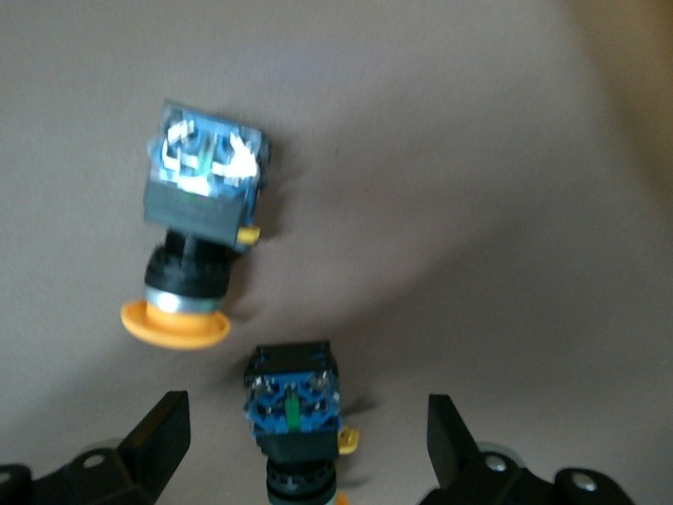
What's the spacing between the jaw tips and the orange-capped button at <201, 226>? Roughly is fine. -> 8 cm
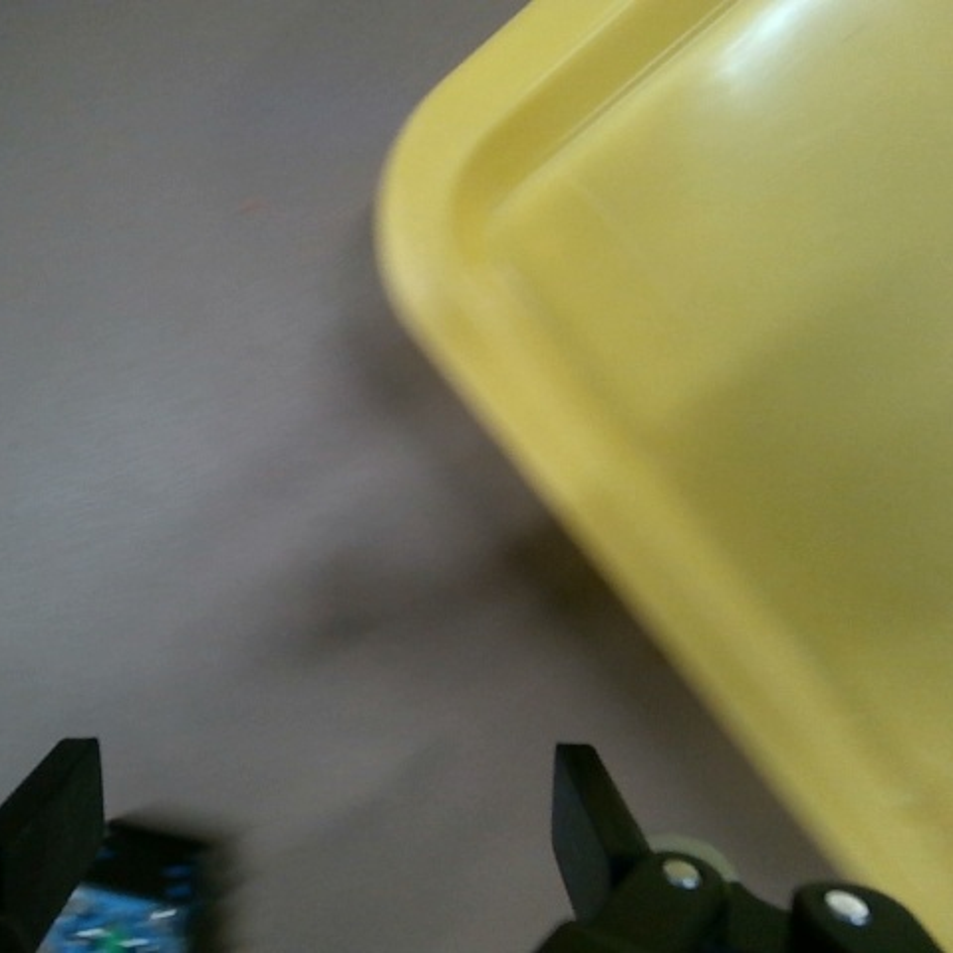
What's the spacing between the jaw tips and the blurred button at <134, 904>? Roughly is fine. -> 8 cm
